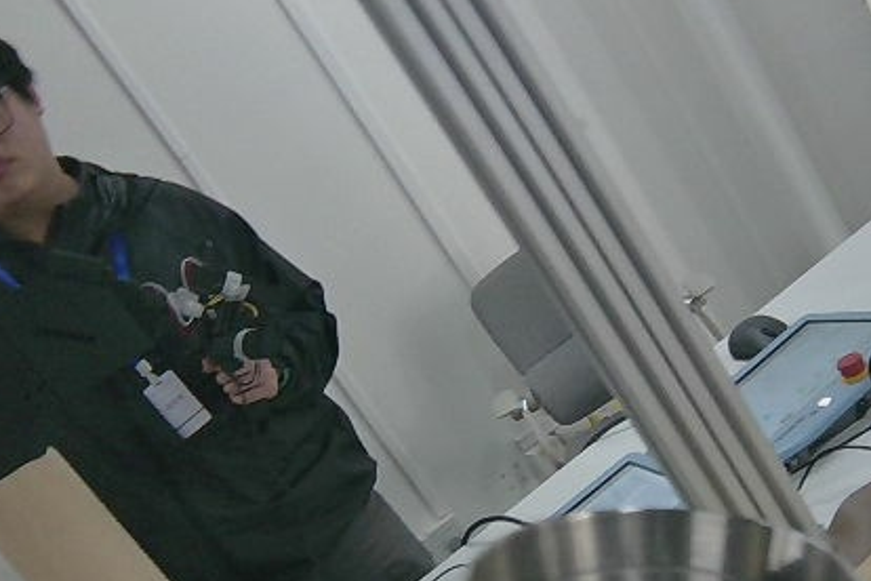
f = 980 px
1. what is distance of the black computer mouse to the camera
About 51.7in.
